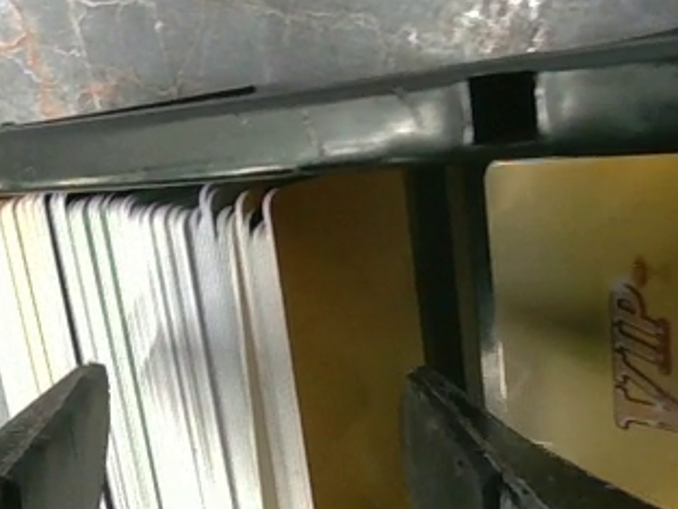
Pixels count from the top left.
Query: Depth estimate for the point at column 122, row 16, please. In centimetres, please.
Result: 20.9 centimetres
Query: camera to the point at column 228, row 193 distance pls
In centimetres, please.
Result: 14.0 centimetres
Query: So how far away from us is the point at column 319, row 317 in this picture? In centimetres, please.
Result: 14.5 centimetres
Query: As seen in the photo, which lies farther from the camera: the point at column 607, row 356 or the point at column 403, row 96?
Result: the point at column 607, row 356
